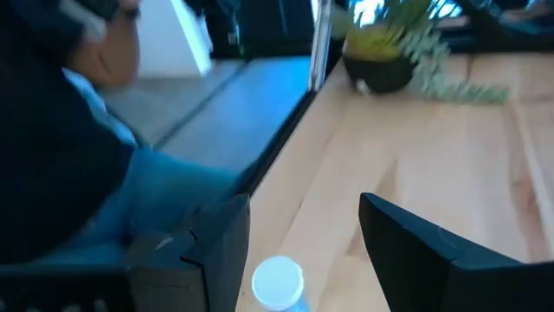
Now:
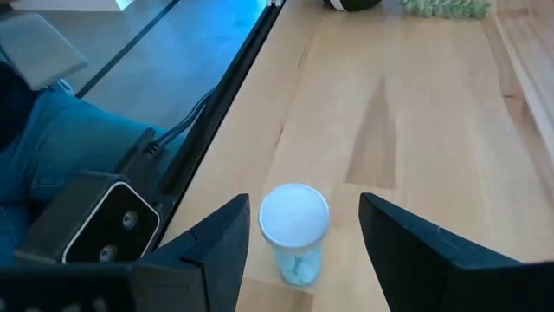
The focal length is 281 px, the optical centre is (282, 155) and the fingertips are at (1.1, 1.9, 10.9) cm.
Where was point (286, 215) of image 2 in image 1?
[274, 282]
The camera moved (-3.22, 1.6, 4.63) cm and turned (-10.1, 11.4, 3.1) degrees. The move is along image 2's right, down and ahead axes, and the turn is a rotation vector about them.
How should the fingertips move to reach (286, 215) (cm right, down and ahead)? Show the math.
Same point in image 1: (274, 282)
Lens distortion: small
Without the rotation = (274, 282) rotated by (10.1, -11.4, -3.1) degrees = (225, 230)
Disparity in x = 225 - 286 = -61 px
Pixels from centre = 225 - 282 = -57 px
Depth = (focal length * move right - pixels from centre * move ahead) / disparity = (281 * (-3.22) - (-57) * 4.63) / (-61) = (-904.82 - (-263.91)) / (-61) = -640.91 / (-61) = 10.5 cm
Right of the camera = (x - centre x) * depth / focal length = (286 - 282) * 10.5 / 281 = 0.1 cm
Down from the camera = (y - centre y) * depth / focal length = (215 - 155) * 10.5 / 281 = 2.2 cm
Offset = (right, down, depth) - fingertips = (0.1, 2.2, 10.5) - (1.1, 1.9, 10.9) = (-1.0, 0.3, -0.4) cm
Between the fingers? yes
